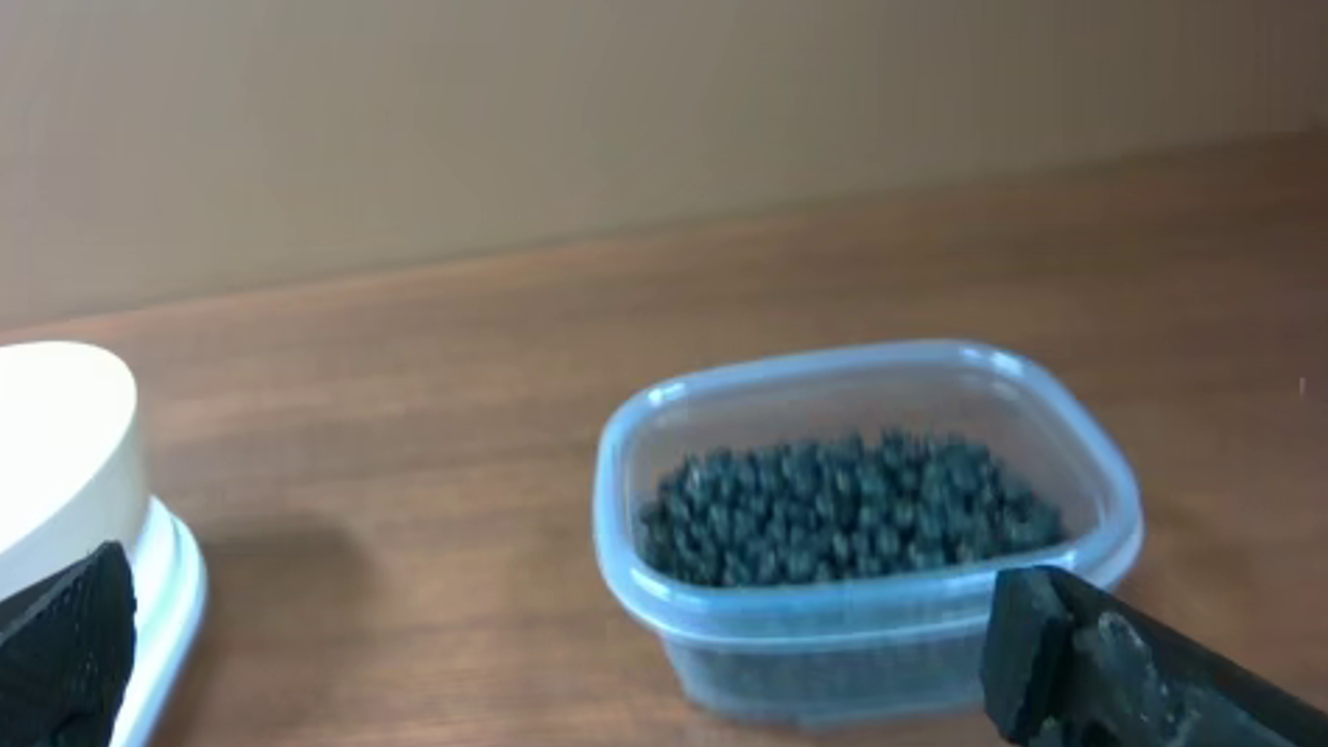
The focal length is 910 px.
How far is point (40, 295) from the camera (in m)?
0.67
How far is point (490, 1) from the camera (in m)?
0.57
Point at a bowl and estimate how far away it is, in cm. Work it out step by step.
Pixel: (812, 656)
Endpoints: (601, 568), (1136, 495)
Size in pixels = sqrt((1136 - 601)**2 + (568 - 495)**2) = 540 px
True size ~ 15.6 cm
Distance from the camera = focal length * true size / size in pixels = 910 * 15.6 / 540 = 26.3 cm
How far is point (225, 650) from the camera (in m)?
0.36
